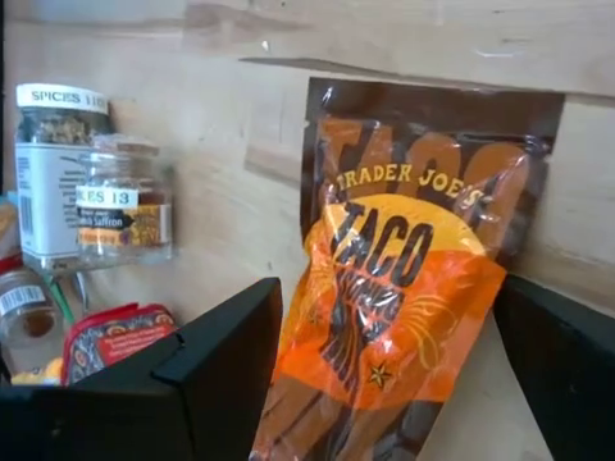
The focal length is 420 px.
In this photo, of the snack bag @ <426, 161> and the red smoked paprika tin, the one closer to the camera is the snack bag.
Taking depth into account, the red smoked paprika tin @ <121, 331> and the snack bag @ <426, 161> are 6.5 inches apart.
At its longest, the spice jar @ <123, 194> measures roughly 2.4 inches.
